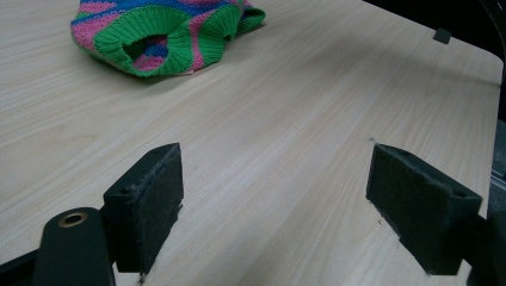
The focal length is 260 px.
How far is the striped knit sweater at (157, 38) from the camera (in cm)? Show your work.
Actual size ≈ 13.6 cm
Edges: (73, 38), (232, 38)
Size in pixels = 232 − 73 = 159 px
Distance = focal length × actual size / size in pixels = 260 × 13.6 / 159 = 22.2 cm
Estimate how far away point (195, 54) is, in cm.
22.6
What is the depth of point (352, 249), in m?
0.147
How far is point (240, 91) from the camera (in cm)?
22.5
